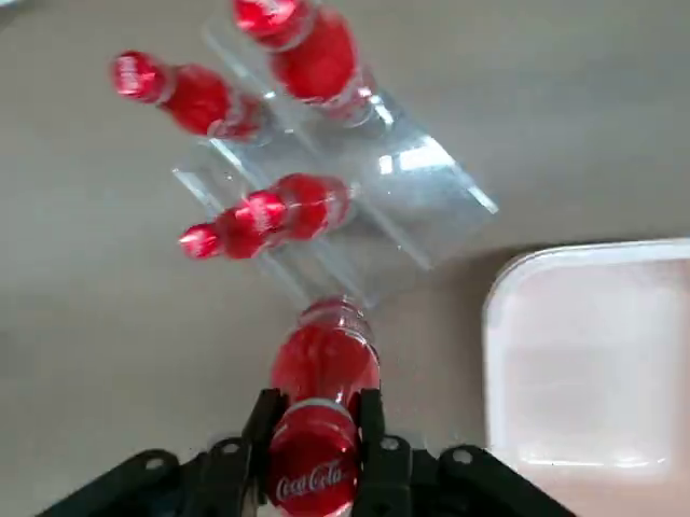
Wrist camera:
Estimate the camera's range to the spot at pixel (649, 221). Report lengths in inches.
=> Depth: 17.5in.
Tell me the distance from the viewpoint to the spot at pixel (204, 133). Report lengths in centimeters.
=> Estimated at 33.0cm.
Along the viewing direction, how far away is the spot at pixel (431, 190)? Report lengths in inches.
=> 19.2in.
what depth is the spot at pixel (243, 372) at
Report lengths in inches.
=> The depth is 22.9in.
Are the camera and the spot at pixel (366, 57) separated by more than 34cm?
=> yes
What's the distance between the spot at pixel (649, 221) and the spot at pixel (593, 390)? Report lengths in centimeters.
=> Just about 20.2cm.
